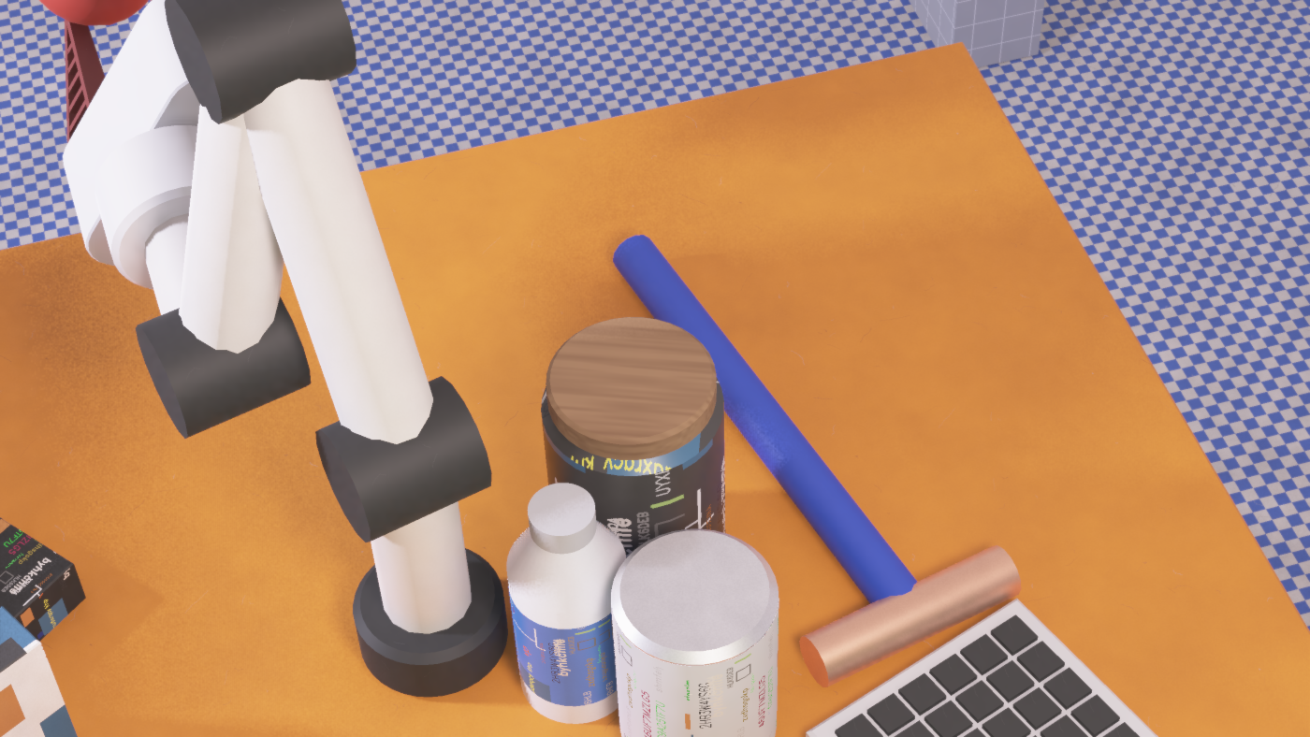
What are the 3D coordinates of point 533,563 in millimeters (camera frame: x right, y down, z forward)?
(-54, 87, 1035)

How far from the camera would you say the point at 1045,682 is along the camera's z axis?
3.593 ft

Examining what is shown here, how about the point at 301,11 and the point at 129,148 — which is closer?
the point at 301,11

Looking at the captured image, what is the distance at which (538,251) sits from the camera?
1.316 m

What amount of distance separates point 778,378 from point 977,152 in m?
0.213

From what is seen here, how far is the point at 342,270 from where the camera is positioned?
0.974 metres

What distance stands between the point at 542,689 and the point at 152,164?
0.304 metres

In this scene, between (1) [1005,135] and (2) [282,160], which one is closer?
(2) [282,160]

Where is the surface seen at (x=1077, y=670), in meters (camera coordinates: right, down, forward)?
(0.200, 0.143, 1.099)

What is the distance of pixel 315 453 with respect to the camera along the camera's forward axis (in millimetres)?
1221

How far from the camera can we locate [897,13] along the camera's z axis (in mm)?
2610

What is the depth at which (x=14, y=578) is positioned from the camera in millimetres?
1134

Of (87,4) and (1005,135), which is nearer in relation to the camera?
(87,4)

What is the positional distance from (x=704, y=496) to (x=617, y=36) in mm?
1576

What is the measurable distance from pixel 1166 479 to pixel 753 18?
1497 mm

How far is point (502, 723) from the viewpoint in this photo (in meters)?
1.105

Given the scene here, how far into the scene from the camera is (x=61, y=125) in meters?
2.524
